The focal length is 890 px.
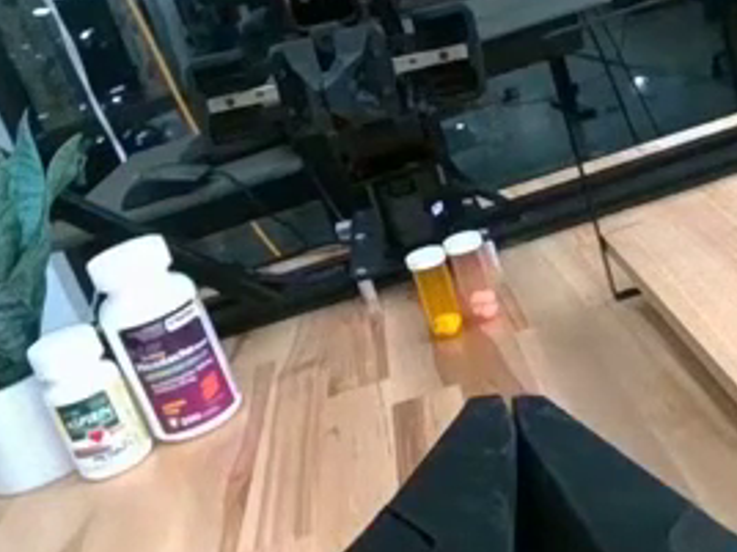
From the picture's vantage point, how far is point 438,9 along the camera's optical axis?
22.71 inches

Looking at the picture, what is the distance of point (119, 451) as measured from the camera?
58.4 cm

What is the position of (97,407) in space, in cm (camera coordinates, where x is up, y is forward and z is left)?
(-8.4, 57.5, 16.9)

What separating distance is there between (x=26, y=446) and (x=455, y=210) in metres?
0.38

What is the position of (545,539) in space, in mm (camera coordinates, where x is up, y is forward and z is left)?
(-25, 82, -17)

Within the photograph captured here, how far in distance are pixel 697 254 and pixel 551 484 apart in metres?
0.46

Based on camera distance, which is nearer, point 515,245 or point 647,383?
point 647,383

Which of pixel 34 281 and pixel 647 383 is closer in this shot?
pixel 647 383

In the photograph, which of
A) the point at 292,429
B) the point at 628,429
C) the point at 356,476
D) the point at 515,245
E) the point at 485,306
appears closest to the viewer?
the point at 628,429

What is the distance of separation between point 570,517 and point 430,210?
0.68 m

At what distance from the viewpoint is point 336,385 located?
60.6 cm

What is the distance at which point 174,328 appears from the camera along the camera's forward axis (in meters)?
0.58

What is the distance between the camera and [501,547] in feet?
0.22

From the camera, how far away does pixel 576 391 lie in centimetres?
49.1

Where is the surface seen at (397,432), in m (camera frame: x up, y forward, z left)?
(-0.091, 0.515, -0.018)

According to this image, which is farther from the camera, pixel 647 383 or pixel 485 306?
pixel 485 306

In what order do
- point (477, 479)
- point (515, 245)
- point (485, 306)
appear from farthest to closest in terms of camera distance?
point (515, 245) → point (485, 306) → point (477, 479)

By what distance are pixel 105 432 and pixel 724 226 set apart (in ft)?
1.33

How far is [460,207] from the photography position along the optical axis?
0.76 m

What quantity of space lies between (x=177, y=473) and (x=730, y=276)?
0.35 m

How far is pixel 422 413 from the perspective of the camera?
0.53 m

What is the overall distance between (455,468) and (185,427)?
536 mm

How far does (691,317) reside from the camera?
43.2 centimetres
